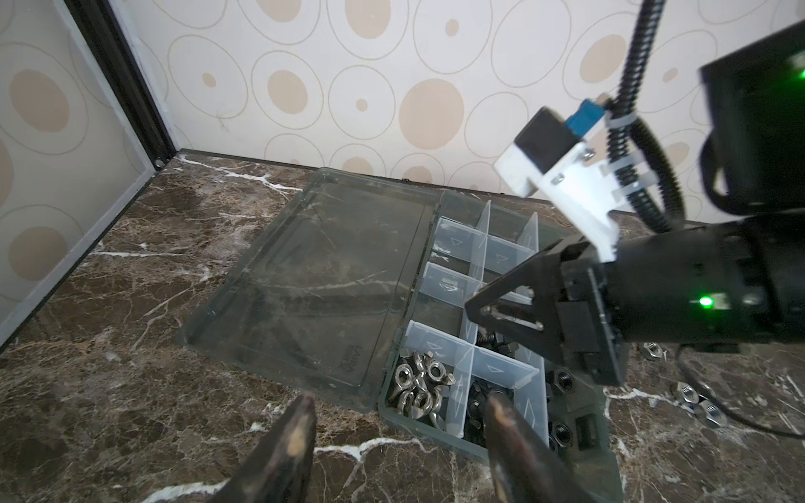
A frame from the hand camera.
**With pixel x growing to the right, is the x of the lid minus the x of the silver nut near 708,413 positive or negative?**
negative

**Sweeping your eyes across from the left edge, would the silver nut near 708,413 be seen before or after the midpoint?**
after

**Which side of the lid is the inner side, facing the stray nut near 652,355, in the image, right or left?**
right

**If I draw an arrow from the stray nut near 652,355 to the gripper, does it point right or left?**
left

